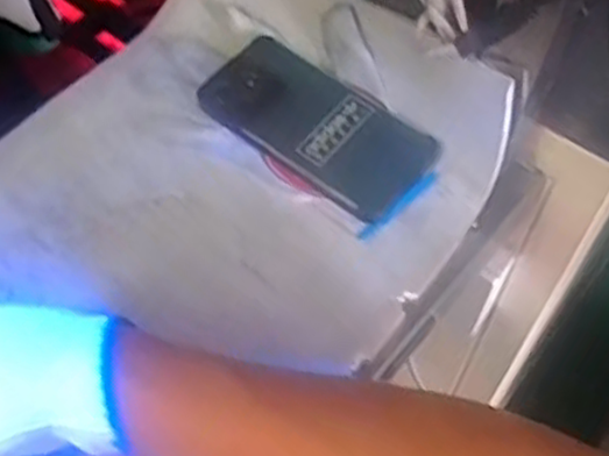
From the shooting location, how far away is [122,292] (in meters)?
0.536

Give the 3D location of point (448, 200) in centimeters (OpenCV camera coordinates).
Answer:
(9.9, -1.9, 58.4)

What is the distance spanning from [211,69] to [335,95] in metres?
0.099

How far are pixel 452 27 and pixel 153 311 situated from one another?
25.7 centimetres

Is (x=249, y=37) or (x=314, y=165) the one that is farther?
(x=249, y=37)

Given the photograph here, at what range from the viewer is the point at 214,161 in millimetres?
592

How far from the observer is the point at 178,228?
0.566 meters

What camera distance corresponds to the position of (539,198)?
25.64 inches

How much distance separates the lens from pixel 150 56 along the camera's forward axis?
2.113 feet

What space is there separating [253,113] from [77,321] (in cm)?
28.1

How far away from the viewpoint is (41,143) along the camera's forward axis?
0.595 meters

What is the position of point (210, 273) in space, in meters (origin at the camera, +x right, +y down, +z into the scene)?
(-0.061, 0.030, 0.552)

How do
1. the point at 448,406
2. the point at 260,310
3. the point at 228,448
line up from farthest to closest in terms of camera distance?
the point at 260,310 > the point at 448,406 > the point at 228,448

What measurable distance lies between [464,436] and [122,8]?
0.540 m

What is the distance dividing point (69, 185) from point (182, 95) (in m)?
0.107

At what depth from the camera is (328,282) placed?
0.548 meters

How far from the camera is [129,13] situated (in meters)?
0.757

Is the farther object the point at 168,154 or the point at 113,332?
the point at 168,154

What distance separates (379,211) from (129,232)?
0.166 metres

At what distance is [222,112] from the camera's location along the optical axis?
0.607m

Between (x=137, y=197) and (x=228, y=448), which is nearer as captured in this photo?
(x=228, y=448)

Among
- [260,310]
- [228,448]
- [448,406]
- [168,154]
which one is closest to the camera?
[228,448]

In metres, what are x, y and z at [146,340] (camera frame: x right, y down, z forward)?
(-0.065, 0.046, 0.349)
